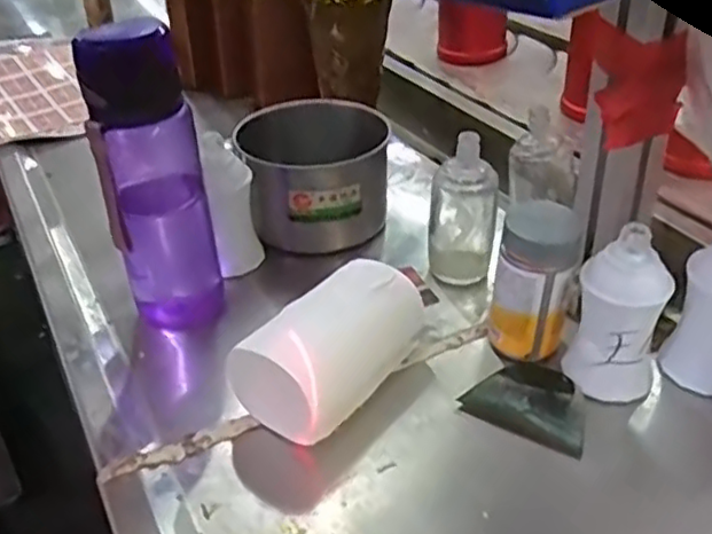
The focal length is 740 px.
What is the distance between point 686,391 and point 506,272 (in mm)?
151

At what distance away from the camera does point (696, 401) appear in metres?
0.519

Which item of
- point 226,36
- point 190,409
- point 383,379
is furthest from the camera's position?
point 226,36

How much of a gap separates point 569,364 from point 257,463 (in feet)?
0.739

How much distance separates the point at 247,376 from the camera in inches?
18.65

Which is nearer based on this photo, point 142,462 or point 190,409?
point 142,462

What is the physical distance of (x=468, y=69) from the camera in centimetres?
96.1

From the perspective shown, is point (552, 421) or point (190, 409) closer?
point (552, 421)

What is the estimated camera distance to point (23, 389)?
1.297 meters

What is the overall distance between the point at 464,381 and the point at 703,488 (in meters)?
0.171

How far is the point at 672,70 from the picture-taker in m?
0.474

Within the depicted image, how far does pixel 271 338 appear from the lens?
501 mm

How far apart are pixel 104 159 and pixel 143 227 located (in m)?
0.064

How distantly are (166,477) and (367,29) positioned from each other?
551 mm

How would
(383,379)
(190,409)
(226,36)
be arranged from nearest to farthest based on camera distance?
1. (383,379)
2. (190,409)
3. (226,36)

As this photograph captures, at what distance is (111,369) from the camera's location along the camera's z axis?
23.59 inches

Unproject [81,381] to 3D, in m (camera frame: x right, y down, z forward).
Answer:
(-0.206, 0.086, 0.552)

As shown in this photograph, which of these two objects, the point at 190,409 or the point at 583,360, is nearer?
the point at 583,360

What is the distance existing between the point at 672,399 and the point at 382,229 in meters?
0.286

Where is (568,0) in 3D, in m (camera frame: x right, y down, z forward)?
(0.098, -0.124, 0.346)

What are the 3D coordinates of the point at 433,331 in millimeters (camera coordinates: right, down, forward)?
(60, 50, 575)

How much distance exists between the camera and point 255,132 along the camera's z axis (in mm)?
682

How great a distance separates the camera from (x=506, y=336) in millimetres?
538
